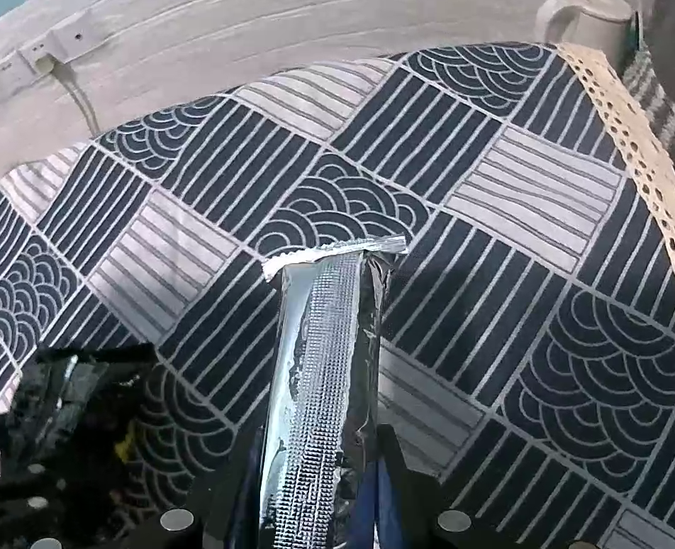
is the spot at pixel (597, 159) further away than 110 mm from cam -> Yes
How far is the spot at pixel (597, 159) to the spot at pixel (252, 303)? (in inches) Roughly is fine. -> 8 in
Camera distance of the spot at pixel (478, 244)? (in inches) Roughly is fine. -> 8 in
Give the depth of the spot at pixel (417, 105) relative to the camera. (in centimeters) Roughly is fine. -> 24 cm
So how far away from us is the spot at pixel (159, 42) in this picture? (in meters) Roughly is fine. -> 0.67 m
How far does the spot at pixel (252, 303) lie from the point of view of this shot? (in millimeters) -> 215 mm
